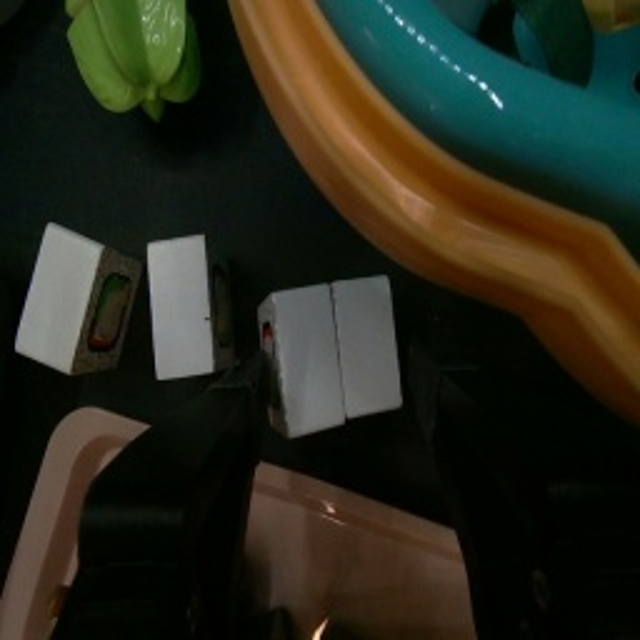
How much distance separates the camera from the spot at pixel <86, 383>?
about 189 millimetres
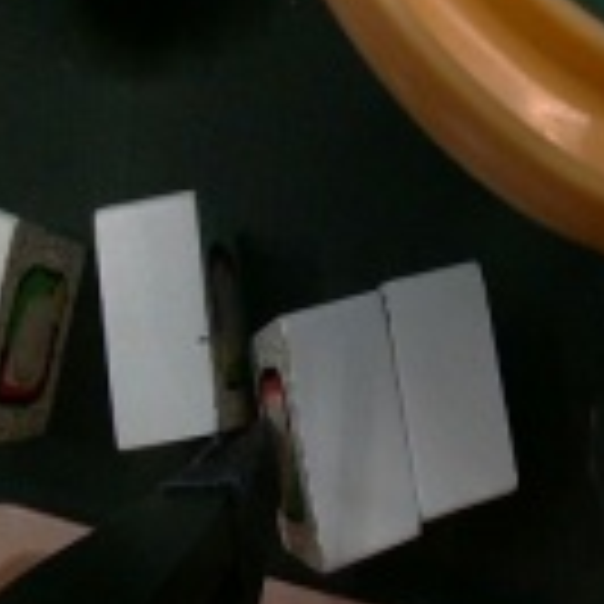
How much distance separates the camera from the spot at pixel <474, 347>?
about 142 millimetres
